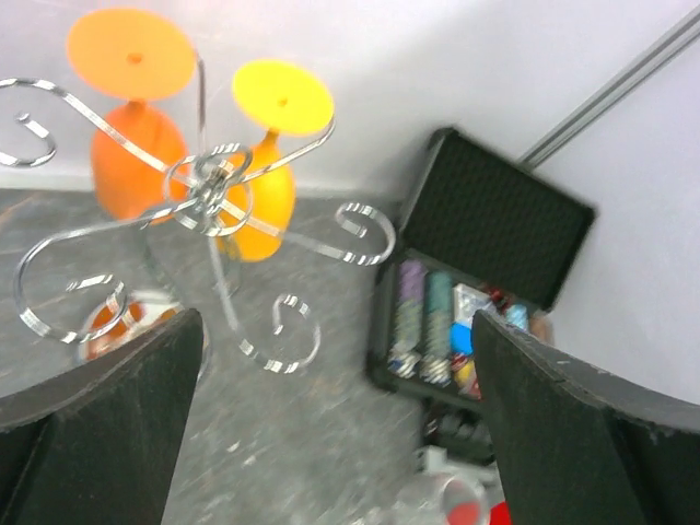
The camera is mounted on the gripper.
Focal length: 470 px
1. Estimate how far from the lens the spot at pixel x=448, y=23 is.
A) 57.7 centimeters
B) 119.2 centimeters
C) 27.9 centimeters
A)
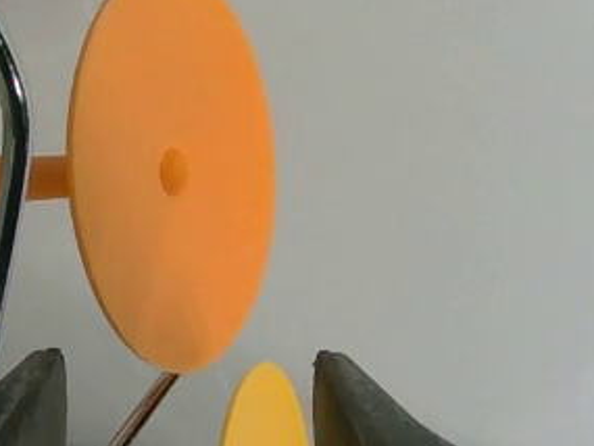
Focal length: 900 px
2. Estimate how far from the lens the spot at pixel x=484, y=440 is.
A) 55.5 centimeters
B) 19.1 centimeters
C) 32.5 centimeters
A)
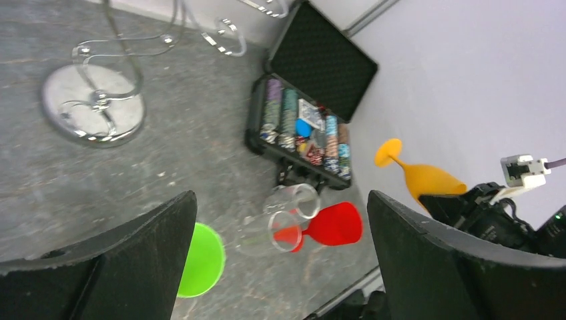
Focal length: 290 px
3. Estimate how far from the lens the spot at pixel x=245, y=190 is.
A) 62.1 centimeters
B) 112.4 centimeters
A)
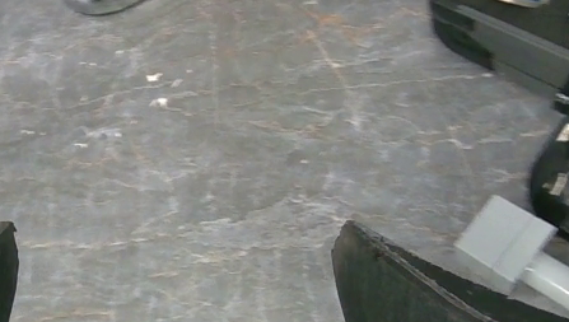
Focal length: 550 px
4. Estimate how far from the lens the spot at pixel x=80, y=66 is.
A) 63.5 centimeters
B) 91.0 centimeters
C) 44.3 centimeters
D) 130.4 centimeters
C)
